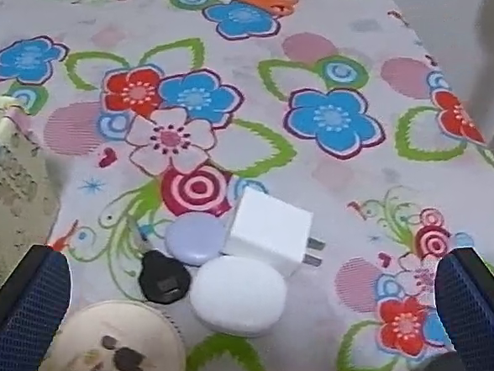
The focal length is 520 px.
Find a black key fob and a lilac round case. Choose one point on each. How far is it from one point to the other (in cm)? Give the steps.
Black key fob: pixel (164, 278), depth ~ 29.4 cm
Lilac round case: pixel (195, 241), depth ~ 30.9 cm
Difference across the image ~ 2.7 cm
Depth difference = 30.9 - 29.4 = 1.5 cm
Total distance = sqrt(difference across the image**2 + depth difference**2) = sqrt(2.7**2 + 1.5**2) = 3.1 cm
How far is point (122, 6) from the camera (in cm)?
54.2
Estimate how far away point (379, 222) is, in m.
0.336
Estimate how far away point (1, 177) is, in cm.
24.5
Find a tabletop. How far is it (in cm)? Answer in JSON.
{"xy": [340, 60], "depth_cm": 47.9}
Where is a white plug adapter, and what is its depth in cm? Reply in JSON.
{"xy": [273, 232], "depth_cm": 29.5}
